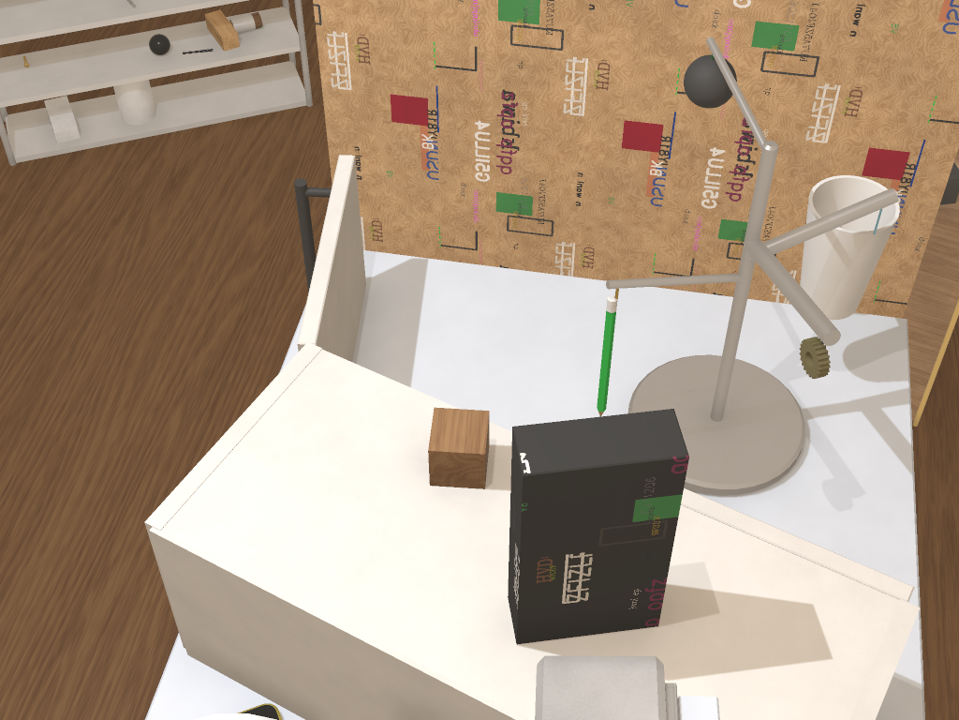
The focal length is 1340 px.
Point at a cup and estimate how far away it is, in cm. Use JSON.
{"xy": [844, 251], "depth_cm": 104.9}
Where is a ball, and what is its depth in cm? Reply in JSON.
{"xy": [707, 82], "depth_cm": 99.4}
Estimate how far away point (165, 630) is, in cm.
199.3
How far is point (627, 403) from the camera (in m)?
1.175
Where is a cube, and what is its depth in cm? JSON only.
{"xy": [459, 448], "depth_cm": 88.7}
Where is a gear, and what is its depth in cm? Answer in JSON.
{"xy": [815, 357], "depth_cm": 91.6}
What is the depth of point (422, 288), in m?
1.274
